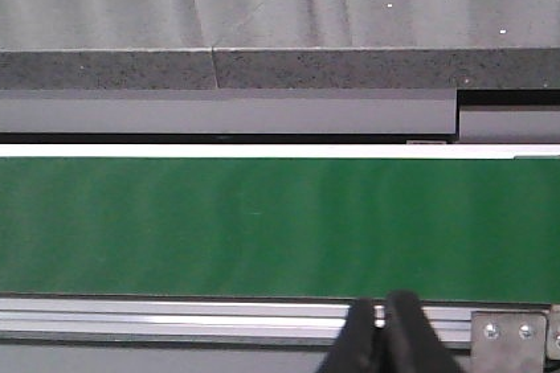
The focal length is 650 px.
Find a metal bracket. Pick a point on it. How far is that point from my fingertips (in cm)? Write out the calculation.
Where the fingertips would meet: pixel (394, 345), depth: about 11.7 cm
Metal bracket: pixel (506, 340), depth: about 29.8 cm
Ahead = object depth - fingertip depth = 29.8 - 11.7 = 18.1 cm
Right of the fingertips: about 5.6 cm
Down from the fingertips: about 4.7 cm
Total distance = sqrt(ahead^2 + right^2 + down^2) = sqrt(18.1^2 + 5.6^2 + 4.7^2) = 19.5 cm
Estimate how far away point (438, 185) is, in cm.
39.6
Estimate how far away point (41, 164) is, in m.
0.440
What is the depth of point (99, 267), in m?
0.330
